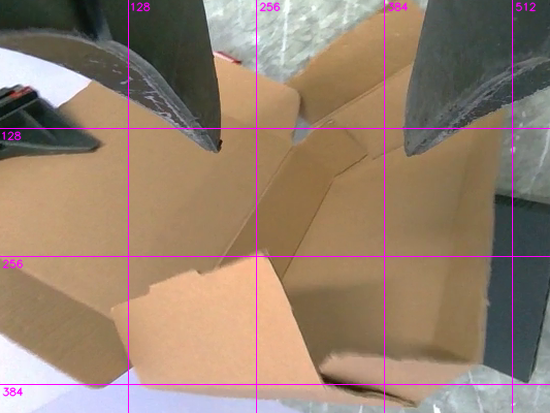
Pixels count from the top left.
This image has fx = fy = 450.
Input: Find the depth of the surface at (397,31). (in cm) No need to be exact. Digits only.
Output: 38
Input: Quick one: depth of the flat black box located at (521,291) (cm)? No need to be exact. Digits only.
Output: 36
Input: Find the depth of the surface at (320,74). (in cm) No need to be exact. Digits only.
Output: 44
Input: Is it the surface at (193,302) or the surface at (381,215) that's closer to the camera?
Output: surface at (193,302)
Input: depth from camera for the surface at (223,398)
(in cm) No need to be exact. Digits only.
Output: 75
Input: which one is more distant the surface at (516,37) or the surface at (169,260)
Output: surface at (169,260)
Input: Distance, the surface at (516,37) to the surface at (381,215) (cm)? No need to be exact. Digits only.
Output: 29
